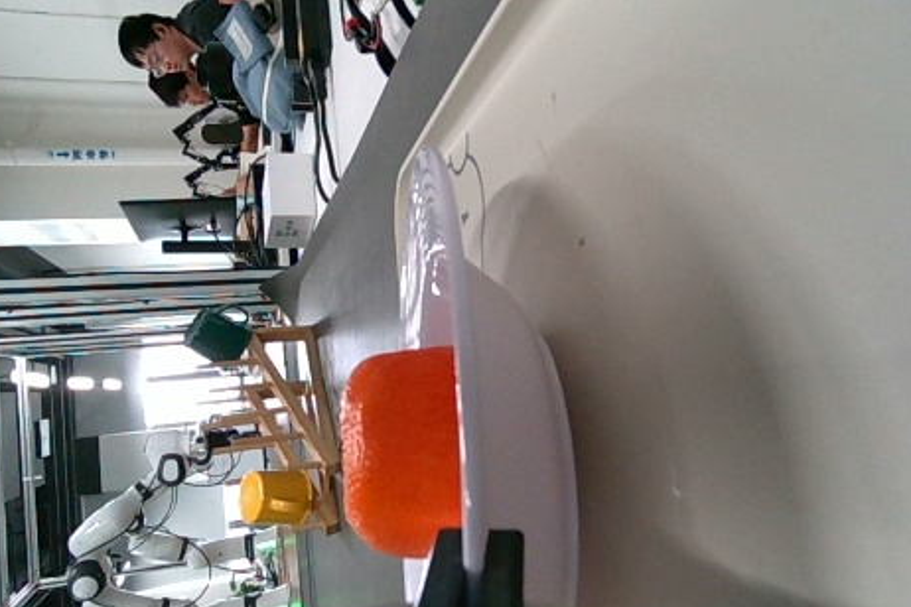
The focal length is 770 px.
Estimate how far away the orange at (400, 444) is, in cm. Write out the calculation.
Real size ≈ 6.0 cm
Opposite edges: (397, 351), (405, 558)
Size in the image = √((405 − 397)² + (558 − 351)²) = 207 px
Distance = focal length × real size / size in the image = 770 × 6.0 / 207 = 22.3 cm
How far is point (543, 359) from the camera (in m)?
0.19
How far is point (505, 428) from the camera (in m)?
0.17
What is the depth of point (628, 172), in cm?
19.0
